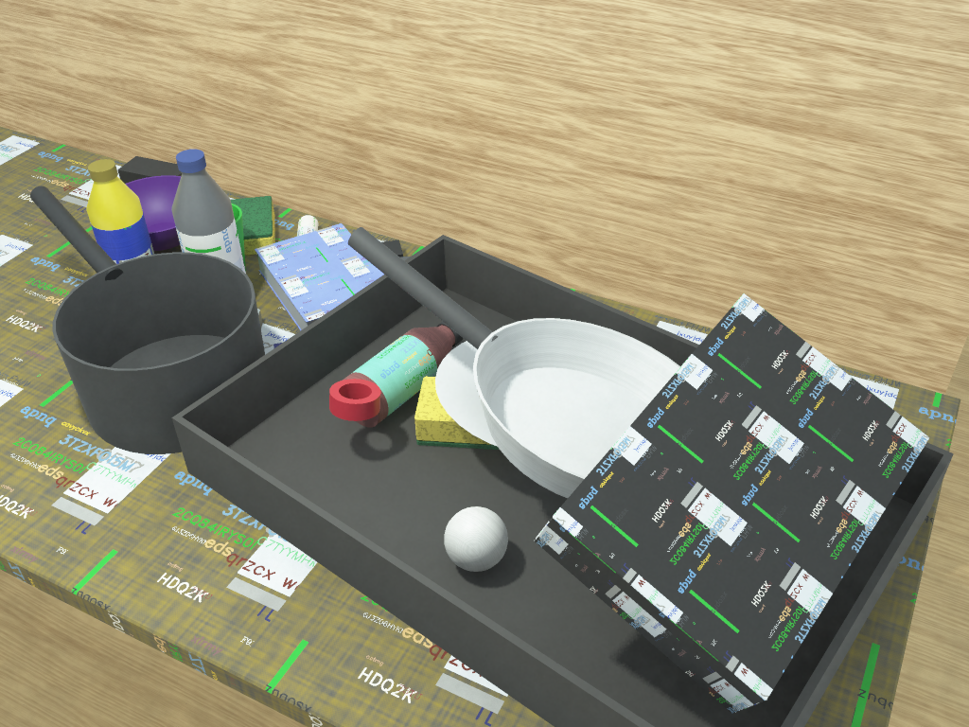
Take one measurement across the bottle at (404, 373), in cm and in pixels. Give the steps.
Physical size ~ 5.6 cm
Edge pixels: (385, 348), (418, 390)
Apparent size = sqrt((418 - 385)**2 + (390 - 348)**2) = 53 px
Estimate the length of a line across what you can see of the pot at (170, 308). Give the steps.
Physical size ~ 20.3 cm
Edge pixels: (53, 328), (255, 295)
Apparent size = sqrt((255 - 53)**2 + (328 - 295)**2) = 205 px
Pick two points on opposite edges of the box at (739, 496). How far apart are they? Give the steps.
Physical size ~ 19.1 cm
Edge pixels: (641, 412), (839, 582)
Apparent size = sqrt((839 - 641)**2 + (582 - 412)**2) = 261 px
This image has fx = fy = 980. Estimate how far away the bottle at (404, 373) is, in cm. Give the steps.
Depth = focal length * physical size / apparent size = 980 * 5.6 / 53 = 103.5 cm
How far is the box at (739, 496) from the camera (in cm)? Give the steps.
Depth = focal length * physical size / apparent size = 980 * 19.1 / 261 = 71.7 cm
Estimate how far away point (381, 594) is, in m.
0.841
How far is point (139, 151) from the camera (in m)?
2.002
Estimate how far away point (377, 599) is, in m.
0.852
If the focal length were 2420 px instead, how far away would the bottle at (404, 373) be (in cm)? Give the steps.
Depth = focal length * physical size / apparent size = 2420 * 5.6 / 53 = 255.7 cm
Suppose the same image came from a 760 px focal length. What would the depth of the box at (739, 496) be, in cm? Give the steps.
Depth = focal length * physical size / apparent size = 760 * 19.1 / 261 = 55.6 cm
